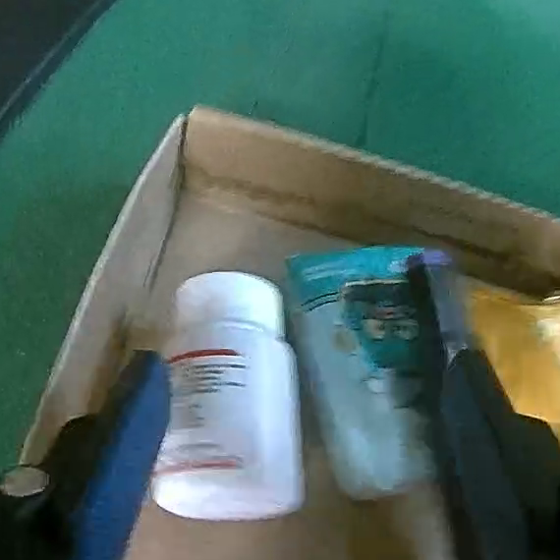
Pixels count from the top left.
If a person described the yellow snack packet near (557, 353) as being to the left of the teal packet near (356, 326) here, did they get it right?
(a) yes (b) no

b

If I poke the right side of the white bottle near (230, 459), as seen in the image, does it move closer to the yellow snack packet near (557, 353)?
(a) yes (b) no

b

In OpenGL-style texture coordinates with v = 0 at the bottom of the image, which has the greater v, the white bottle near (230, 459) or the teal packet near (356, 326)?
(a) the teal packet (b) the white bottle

a

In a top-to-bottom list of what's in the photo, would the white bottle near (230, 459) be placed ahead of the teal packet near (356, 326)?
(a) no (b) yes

a

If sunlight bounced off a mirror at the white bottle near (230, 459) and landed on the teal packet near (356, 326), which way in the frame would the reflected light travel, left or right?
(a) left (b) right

b

